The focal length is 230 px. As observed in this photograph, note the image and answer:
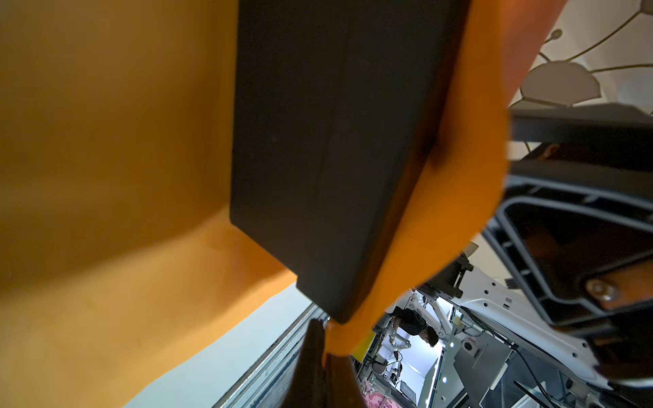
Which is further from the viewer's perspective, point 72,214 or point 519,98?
point 519,98

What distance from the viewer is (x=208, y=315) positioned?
13.2cm

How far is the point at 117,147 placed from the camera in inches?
2.66

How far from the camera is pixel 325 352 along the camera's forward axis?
74mm

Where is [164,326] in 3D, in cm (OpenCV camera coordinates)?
(-7.8, 5.6, 10.9)

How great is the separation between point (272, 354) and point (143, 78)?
243mm

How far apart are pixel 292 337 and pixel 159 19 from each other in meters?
0.28

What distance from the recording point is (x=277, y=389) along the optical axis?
0.28 meters

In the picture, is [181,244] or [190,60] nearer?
[190,60]

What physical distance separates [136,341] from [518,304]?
46.2 centimetres

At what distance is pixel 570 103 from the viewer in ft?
1.56

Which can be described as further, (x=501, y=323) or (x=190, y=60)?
(x=501, y=323)

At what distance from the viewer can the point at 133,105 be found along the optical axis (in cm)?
6.6

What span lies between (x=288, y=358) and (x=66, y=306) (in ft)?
0.84

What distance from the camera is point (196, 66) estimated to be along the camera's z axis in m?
0.07

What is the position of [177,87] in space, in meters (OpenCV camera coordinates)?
(-0.048, -0.035, 0.073)

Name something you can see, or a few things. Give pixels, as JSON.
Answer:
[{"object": "gift box", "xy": [318, 141]}]

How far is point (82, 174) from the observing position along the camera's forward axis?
0.06 meters
